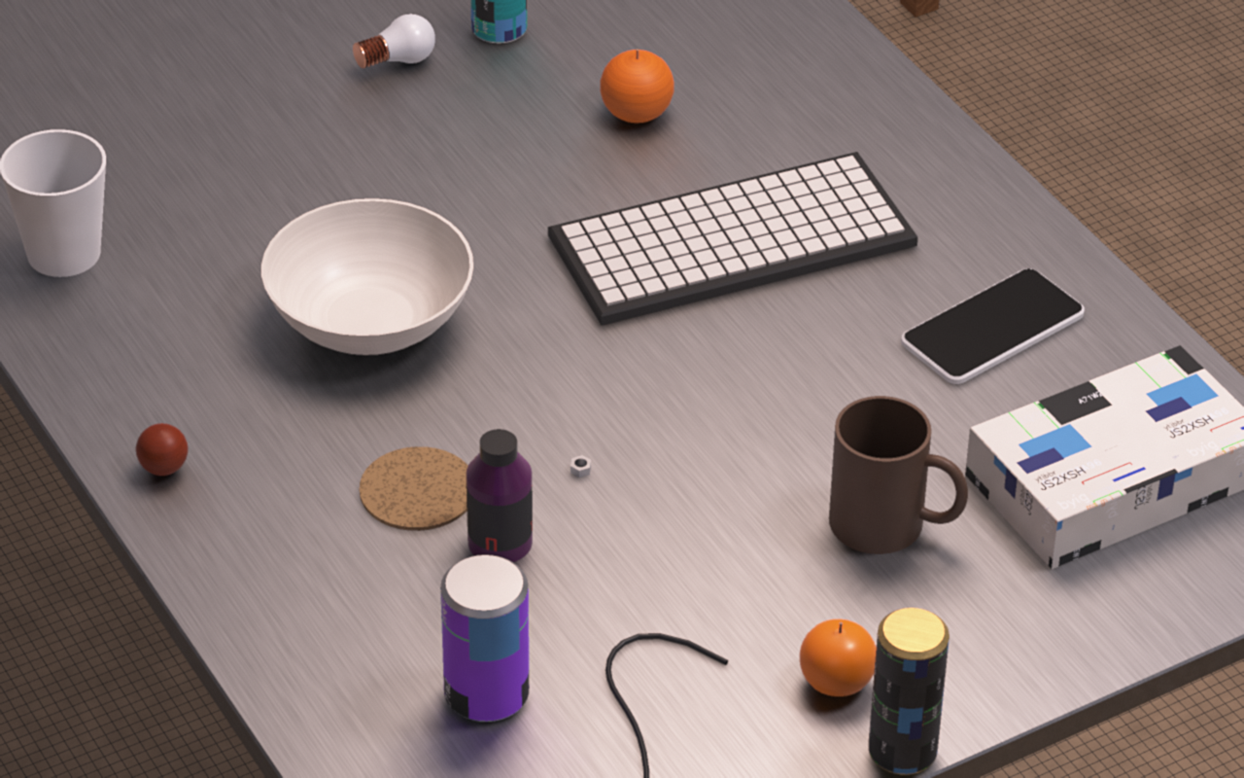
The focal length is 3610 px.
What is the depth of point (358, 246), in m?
3.16
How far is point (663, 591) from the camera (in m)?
2.88
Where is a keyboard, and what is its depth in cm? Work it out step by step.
Pixel: (730, 237)
Opposite edges: (572, 276), (888, 197)
Span in the image = sqrt((888 - 572)^2 + (276 - 197)^2) = 326 px
Physical span: about 30.0 cm
Depth = focal length * physical span / span in the image = 3610 * 30.0 / 326 = 332.2 cm
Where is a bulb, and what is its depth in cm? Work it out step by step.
Pixel: (397, 43)
Opposite edges: (361, 68), (430, 26)
Span in the image = sqrt((430 - 361)^2 + (68 - 26)^2) = 81 px
Physical span: about 7.5 cm
Depth = focal length * physical span / span in the image = 3610 * 7.5 / 81 = 334.3 cm
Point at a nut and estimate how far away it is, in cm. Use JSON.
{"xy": [581, 470], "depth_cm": 297.4}
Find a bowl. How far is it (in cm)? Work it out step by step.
Pixel: (367, 274)
Opposite edges: (261, 276), (470, 276)
Span in the image = 470 - 261 = 209 px
Physical span: about 17.9 cm
Depth = focal length * physical span / span in the image = 3610 * 17.9 / 209 = 309.2 cm
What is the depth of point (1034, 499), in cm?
289.1
